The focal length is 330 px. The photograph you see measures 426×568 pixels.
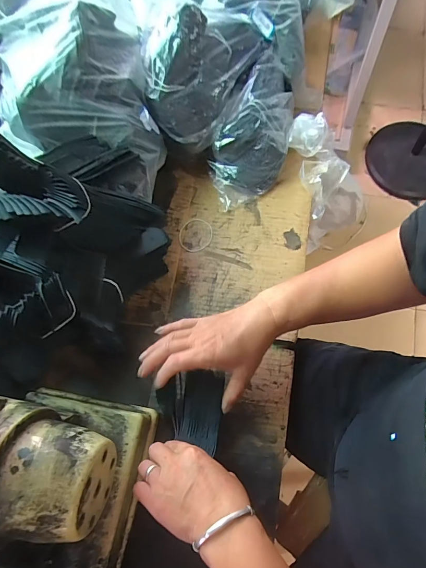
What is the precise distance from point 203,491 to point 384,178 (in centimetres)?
160.3

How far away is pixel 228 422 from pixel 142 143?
1.324 feet

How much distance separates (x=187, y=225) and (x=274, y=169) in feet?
0.528

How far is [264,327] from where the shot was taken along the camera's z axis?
14.15 inches

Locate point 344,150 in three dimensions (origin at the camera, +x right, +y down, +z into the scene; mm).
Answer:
(541, -491, 1519)

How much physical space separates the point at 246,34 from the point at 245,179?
18.1cm

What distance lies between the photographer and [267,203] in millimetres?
590

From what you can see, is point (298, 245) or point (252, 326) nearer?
point (252, 326)

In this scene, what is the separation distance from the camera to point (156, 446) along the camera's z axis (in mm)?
323

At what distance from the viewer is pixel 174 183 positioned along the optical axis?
2.059 feet

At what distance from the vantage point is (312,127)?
0.578 metres

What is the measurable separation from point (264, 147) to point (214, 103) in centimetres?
9.0

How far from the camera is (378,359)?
43.8cm

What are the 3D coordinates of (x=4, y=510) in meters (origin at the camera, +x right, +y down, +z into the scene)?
(-0.160, 0.175, 0.227)

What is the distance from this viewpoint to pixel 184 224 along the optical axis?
590mm

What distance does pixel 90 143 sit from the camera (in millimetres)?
506

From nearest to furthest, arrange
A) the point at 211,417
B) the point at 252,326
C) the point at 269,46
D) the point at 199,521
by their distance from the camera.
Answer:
the point at 199,521 → the point at 252,326 → the point at 211,417 → the point at 269,46

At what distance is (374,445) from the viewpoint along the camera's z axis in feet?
1.003

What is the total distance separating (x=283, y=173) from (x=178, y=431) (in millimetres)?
455

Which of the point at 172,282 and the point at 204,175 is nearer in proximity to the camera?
the point at 172,282

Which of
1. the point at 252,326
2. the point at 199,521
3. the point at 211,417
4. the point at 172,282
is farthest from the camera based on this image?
the point at 172,282

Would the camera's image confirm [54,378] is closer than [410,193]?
Yes

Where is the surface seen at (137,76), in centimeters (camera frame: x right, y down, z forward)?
(-9.8, -26.0, 56.2)
